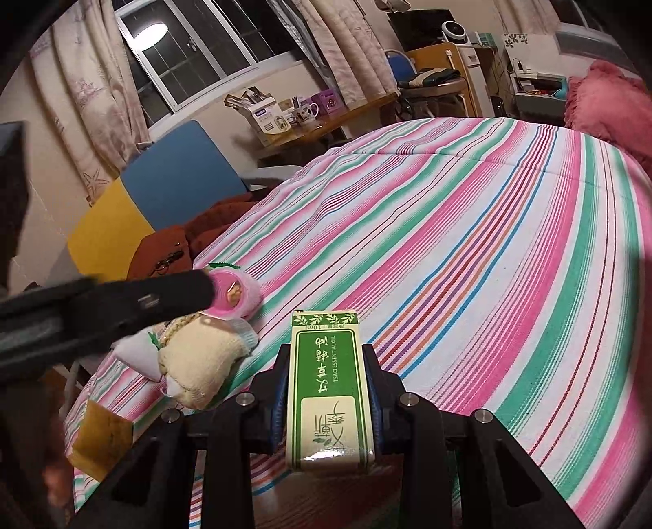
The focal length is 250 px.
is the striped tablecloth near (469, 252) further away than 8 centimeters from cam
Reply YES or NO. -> YES
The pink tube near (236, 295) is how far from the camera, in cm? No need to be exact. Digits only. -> 17
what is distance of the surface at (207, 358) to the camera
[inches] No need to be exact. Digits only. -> 6
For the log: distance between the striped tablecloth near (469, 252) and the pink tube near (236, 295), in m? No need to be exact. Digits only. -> 0.16
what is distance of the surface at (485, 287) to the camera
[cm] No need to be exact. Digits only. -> 12
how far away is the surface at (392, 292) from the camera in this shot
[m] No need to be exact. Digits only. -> 0.15
